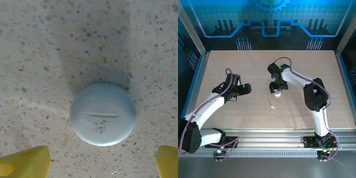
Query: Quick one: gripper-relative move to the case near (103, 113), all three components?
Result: The move is 0.0 cm to the right, 1.1 cm up and 2.4 cm forward.
